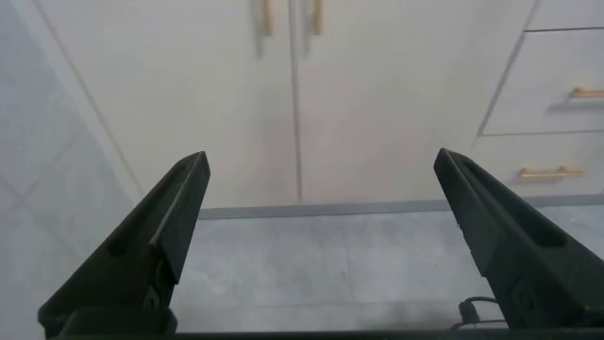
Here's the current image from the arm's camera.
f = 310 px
- which farther point (247, 200) or point (373, 128): Point (247, 200)
- est. distance the cabinet doors at (293, 94) to point (345, 50): 0.12 m
- point (235, 66) range from camera: 0.55 m
- nearer to lens (the cabinet doors at (293, 94) / point (178, 29)): Point (178, 29)
- depth reading for point (345, 50): 0.54 m
